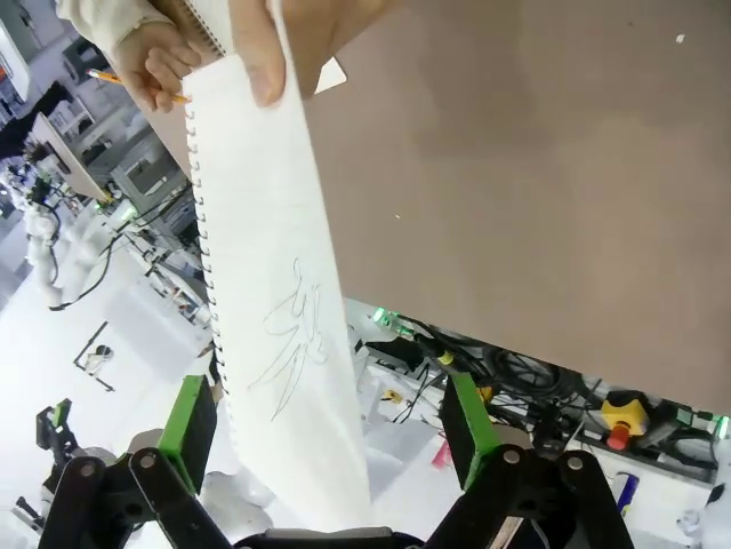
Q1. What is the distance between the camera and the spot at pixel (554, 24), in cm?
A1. The spot at pixel (554, 24) sits about 18.8 cm away.

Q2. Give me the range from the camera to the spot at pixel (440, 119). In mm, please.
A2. Its depth is about 300 mm.

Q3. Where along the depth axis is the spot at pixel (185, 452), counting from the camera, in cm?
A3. Somewhere near 9.6 cm.

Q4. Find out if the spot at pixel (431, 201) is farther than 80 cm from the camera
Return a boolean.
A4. False

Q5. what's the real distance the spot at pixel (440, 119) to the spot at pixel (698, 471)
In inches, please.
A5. Roughly 35.7 in in a straight line.

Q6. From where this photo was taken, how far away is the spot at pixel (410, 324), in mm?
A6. I'd estimate 877 mm.

